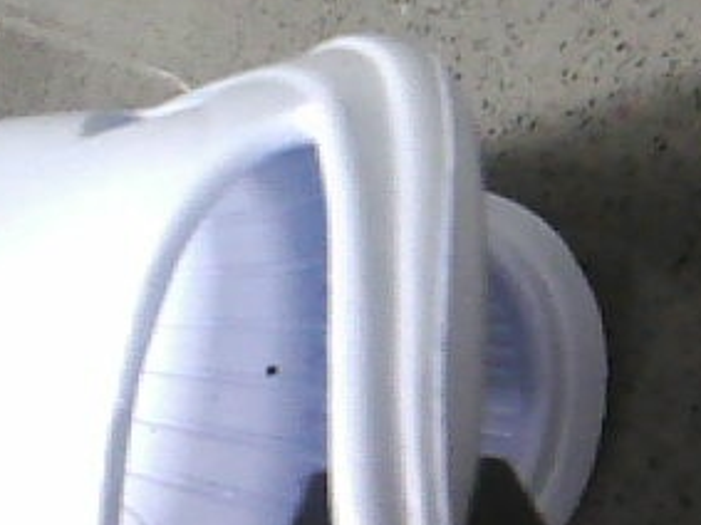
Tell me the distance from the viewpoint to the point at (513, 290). 22.4 cm.
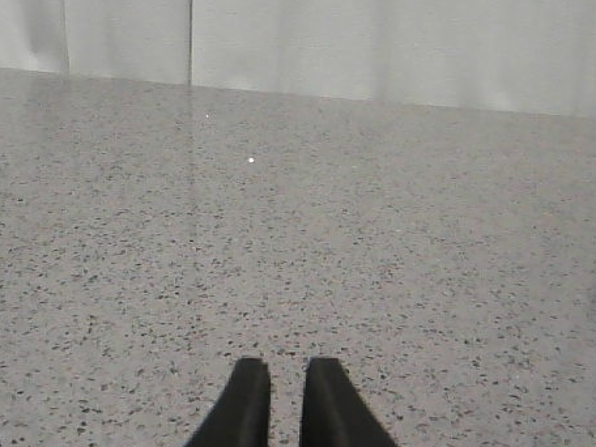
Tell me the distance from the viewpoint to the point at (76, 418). 21.8 cm.
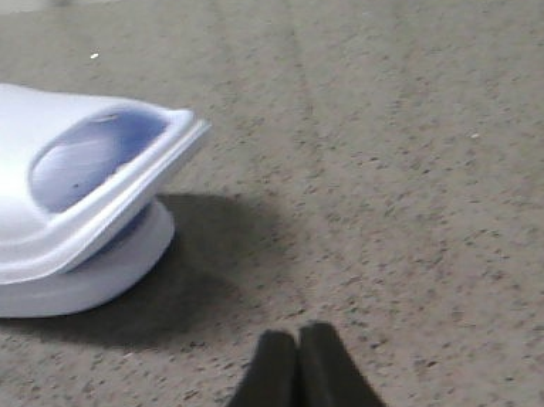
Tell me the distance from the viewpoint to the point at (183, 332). 29.4 cm.
